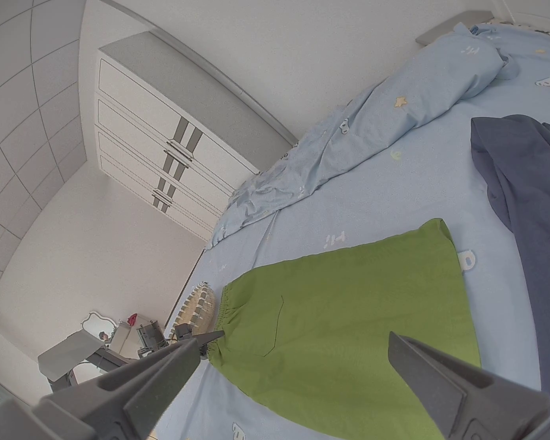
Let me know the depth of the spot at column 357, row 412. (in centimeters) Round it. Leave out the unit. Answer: 14
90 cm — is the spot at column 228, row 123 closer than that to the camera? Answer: Nope
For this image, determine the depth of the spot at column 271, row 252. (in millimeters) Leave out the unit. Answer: 586
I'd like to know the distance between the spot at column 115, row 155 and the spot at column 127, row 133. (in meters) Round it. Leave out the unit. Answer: 0.48
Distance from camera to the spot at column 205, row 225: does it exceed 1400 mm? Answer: Yep
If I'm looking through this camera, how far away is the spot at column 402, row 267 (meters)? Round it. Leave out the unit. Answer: 0.23
